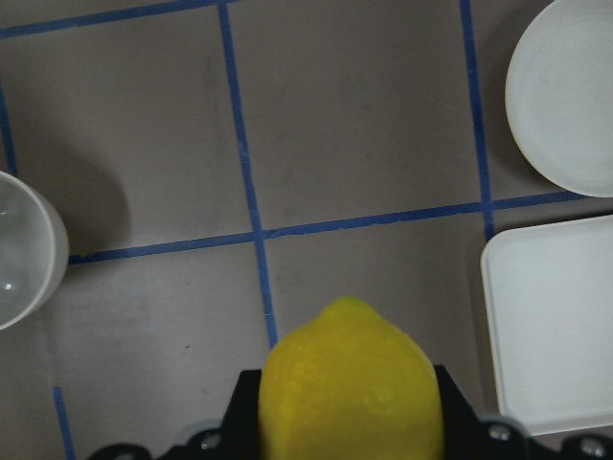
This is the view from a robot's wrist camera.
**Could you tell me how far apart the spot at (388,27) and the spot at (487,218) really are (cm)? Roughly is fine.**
22

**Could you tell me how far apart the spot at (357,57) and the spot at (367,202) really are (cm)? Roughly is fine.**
15

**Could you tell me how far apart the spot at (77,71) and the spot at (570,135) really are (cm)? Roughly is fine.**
50

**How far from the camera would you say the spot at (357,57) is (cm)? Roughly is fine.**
44

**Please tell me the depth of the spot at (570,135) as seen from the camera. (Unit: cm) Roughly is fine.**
44

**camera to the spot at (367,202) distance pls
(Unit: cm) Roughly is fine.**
46

